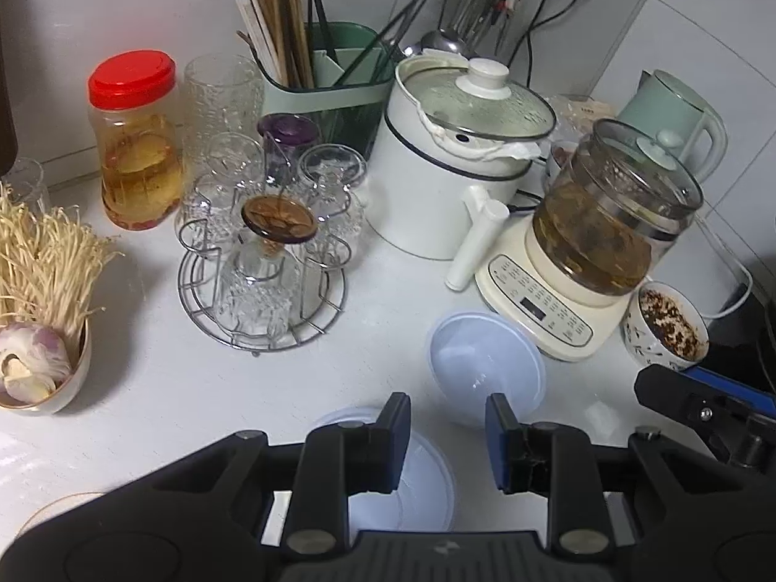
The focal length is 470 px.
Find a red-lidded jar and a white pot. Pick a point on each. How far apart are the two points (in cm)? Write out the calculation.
Red-lidded jar: at (132, 90), depth ≈ 31.4 cm
White pot: at (437, 182), depth ≈ 44.7 cm
Gap across the image ≈ 28.3 cm
Depth gap = 44.7 - 31.4 = 13.3 cm
Total distance = √(gap across the image² + depth gap²) = √(28.3² + 13.3²) = 31.3 cm
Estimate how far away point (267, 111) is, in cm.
42.4
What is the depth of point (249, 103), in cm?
40.3
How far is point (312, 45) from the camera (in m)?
0.44
